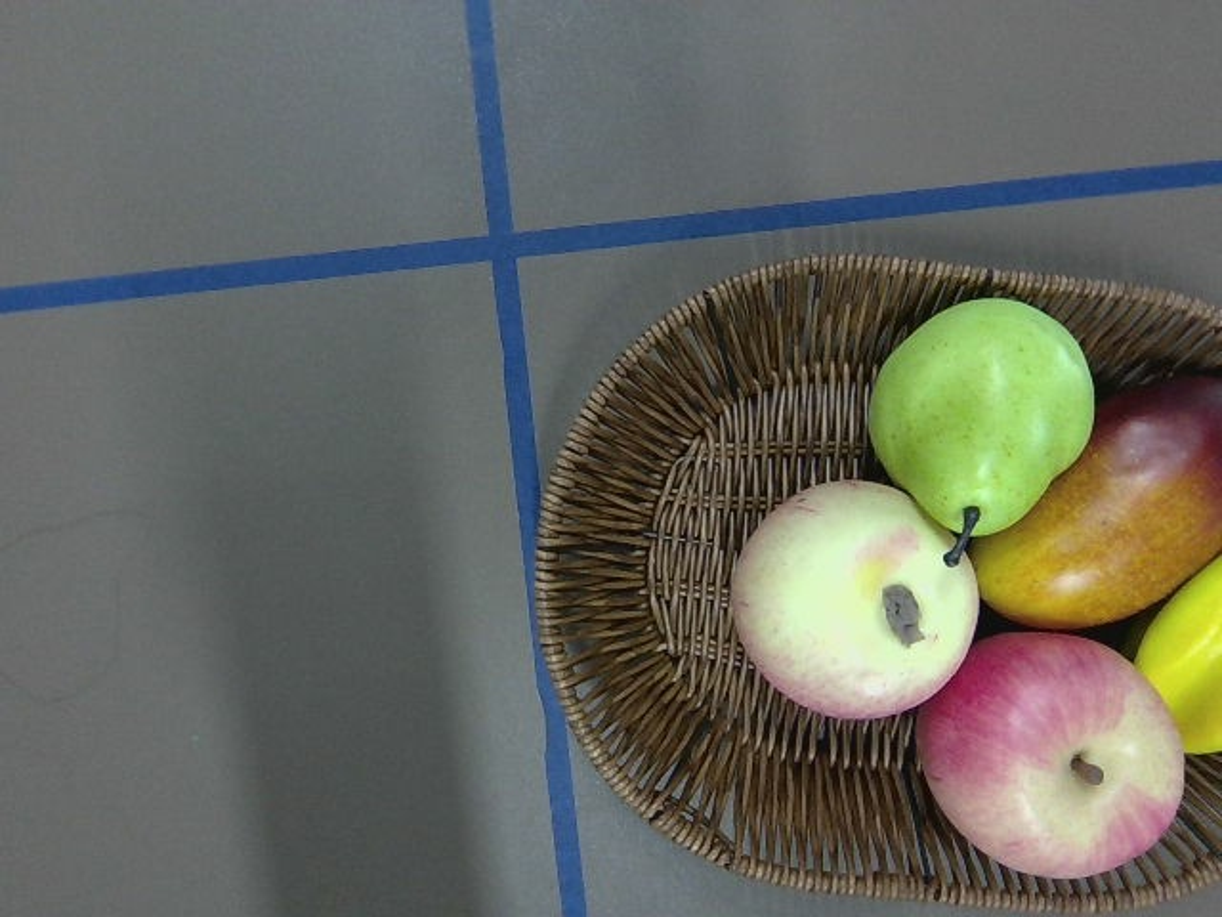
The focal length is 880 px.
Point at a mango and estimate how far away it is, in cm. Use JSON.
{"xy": [1117, 518], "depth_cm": 29.0}
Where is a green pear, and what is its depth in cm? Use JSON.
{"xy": [980, 411], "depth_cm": 28.1}
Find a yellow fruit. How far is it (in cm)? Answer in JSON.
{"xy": [1186, 660], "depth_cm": 29.3}
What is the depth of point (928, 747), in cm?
29.7
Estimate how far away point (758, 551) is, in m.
0.302
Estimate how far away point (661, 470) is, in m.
0.348
